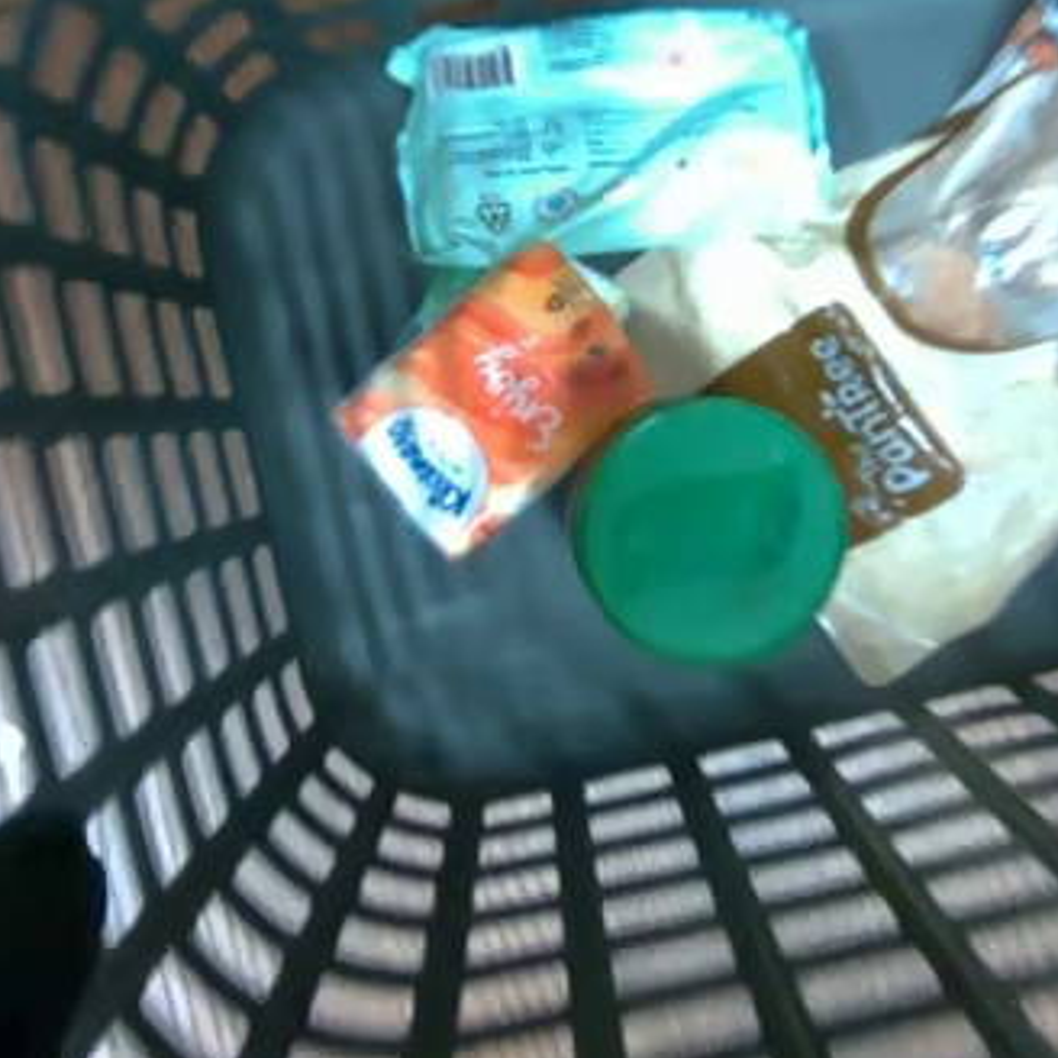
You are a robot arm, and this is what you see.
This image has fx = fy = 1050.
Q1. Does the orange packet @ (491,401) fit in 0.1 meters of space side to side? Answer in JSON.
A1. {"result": true}

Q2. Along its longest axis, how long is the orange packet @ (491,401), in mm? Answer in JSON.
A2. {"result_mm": 78}

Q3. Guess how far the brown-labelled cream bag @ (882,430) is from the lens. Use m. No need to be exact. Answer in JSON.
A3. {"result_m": 0.33}

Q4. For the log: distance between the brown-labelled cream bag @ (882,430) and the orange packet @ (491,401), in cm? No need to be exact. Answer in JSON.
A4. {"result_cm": 12}

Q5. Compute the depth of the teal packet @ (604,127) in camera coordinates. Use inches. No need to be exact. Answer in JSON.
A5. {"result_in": 12}

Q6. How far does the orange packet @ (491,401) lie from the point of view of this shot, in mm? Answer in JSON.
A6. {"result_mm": 285}

